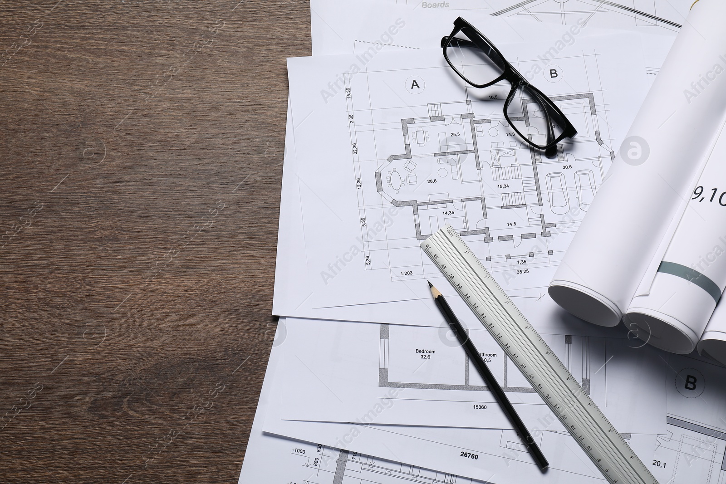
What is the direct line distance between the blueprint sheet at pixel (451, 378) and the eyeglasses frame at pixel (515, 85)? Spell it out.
twenty-four centimetres
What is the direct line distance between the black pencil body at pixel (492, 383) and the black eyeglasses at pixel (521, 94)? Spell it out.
twenty-four centimetres
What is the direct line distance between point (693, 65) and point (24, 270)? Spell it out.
fifty-three centimetres
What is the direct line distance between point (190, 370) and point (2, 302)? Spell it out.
sixteen centimetres
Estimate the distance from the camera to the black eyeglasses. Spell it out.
forty-eight centimetres
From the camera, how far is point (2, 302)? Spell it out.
forty-six centimetres
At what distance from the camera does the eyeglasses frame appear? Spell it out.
forty-seven centimetres
